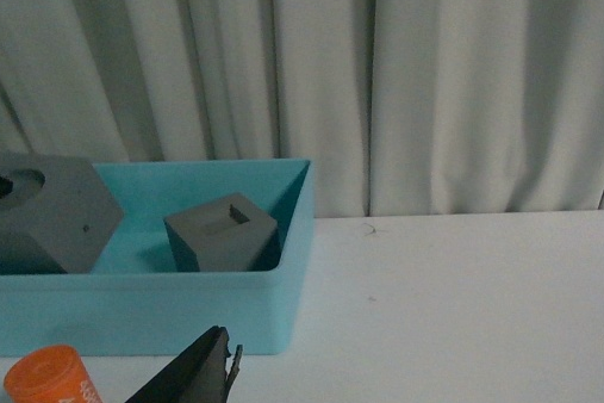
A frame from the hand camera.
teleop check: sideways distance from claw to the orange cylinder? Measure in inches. Estimate: 8.8 inches to the left.
